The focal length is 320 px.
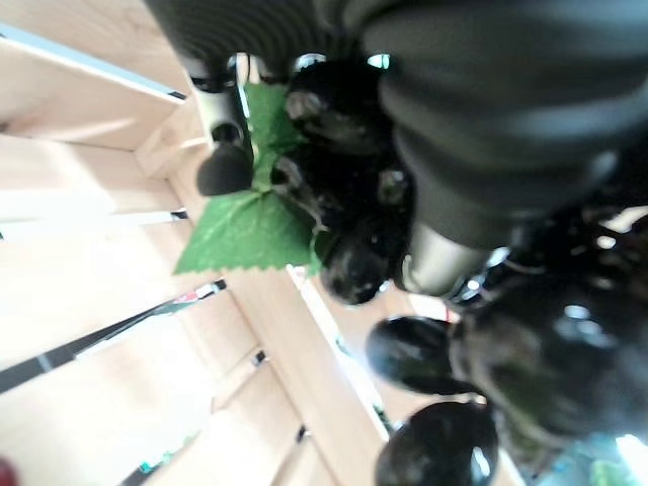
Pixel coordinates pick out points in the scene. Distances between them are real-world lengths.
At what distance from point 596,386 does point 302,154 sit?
0.319 feet

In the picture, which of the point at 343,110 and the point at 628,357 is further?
the point at 343,110

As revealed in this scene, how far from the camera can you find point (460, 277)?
8.0cm

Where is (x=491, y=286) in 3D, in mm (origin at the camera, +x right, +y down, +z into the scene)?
(45, 7, 88)

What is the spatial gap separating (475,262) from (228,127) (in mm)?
100

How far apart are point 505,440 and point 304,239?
93mm

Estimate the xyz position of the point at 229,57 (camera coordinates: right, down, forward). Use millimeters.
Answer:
(-29, -58, 91)

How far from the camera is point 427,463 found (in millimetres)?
91

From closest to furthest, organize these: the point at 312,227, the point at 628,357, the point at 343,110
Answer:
the point at 628,357, the point at 343,110, the point at 312,227

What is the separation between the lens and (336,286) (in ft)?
0.33

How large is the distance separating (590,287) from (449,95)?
5.6 centimetres

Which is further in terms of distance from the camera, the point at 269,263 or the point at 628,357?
the point at 269,263

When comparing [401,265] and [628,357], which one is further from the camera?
[401,265]

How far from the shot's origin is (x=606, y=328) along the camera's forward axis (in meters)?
0.07

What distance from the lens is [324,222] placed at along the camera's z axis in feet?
0.34

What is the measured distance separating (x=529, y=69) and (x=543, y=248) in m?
0.06

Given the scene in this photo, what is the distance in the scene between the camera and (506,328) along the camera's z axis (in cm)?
7.6

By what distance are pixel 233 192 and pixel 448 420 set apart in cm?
10.8

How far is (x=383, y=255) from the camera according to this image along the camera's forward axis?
9.6 cm

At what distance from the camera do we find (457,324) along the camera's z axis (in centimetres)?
9.0

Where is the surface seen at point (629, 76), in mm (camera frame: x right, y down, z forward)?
(40, -25, 42)

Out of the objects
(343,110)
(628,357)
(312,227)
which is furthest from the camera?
(312,227)

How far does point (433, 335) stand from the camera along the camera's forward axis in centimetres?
10.6
